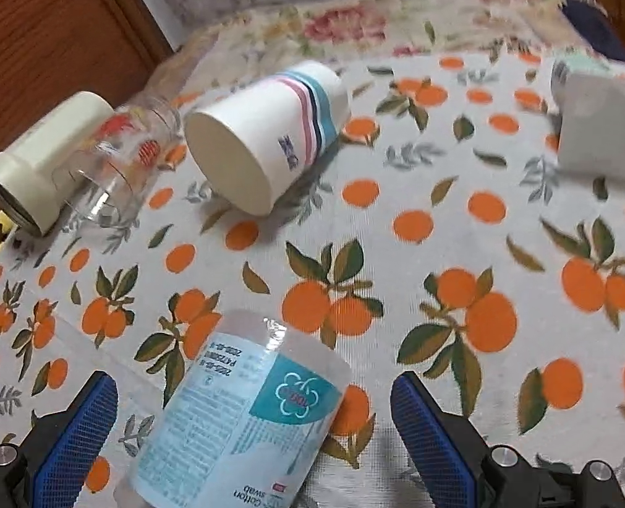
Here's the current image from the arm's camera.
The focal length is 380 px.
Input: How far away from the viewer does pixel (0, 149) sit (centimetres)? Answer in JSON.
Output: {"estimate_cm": 64.7}
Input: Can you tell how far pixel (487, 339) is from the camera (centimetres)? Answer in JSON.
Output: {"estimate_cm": 14.9}
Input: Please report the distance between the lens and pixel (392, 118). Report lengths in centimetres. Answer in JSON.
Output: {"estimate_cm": 24.6}
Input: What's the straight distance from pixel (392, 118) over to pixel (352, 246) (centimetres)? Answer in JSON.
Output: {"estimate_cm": 10.9}
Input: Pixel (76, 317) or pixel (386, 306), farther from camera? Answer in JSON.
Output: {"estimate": "pixel (76, 317)"}
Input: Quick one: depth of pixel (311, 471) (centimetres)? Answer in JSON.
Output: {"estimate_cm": 13.6}
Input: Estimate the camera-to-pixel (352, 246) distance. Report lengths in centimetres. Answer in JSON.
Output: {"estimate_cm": 19.4}
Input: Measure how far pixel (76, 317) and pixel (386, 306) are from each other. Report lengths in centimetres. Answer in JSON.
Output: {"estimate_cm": 20.0}
